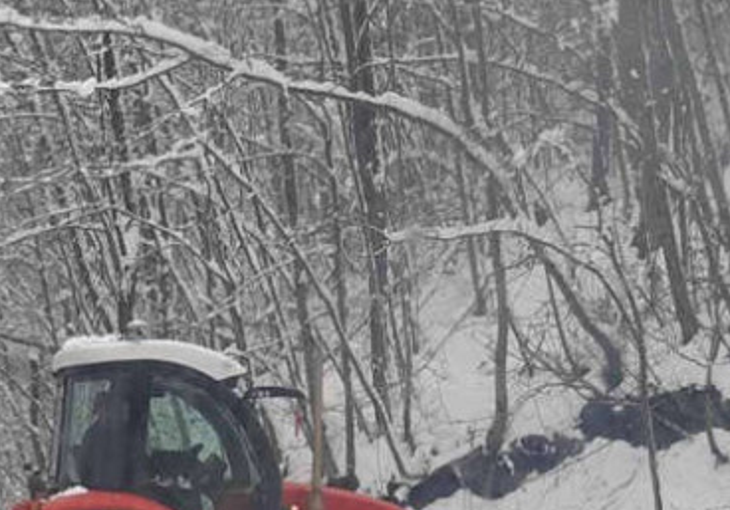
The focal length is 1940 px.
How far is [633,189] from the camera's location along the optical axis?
2553cm

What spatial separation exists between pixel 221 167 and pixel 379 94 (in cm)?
191

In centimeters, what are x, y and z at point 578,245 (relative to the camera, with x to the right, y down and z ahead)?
(217, -9, 2011)

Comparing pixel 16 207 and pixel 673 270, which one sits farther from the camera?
pixel 16 207

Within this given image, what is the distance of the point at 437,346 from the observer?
22941 millimetres

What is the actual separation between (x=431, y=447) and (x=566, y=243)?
366 centimetres

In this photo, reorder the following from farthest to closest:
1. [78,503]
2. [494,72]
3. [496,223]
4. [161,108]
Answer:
[494,72] → [161,108] → [496,223] → [78,503]

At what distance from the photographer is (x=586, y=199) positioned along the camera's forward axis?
27.7 m

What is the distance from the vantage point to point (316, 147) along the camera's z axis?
25.1m

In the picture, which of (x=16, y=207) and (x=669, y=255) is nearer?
(x=669, y=255)

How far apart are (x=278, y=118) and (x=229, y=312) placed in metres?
3.43

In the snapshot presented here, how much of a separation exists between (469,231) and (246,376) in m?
5.80

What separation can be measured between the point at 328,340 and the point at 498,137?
4259 millimetres

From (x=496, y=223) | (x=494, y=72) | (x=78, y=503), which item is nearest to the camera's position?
(x=78, y=503)

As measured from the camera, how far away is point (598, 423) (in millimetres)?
20910

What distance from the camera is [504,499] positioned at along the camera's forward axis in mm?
20869

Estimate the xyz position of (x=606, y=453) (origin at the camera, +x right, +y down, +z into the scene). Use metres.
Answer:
(2.54, 2.10, 20.63)

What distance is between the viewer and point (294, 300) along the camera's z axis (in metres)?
21.6

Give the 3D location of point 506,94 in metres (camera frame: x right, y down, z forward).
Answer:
(1.95, -2.21, 27.28)

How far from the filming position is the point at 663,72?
2197 centimetres

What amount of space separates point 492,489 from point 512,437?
66 centimetres

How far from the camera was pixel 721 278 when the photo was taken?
20.8 m

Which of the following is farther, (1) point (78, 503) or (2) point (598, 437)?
(2) point (598, 437)
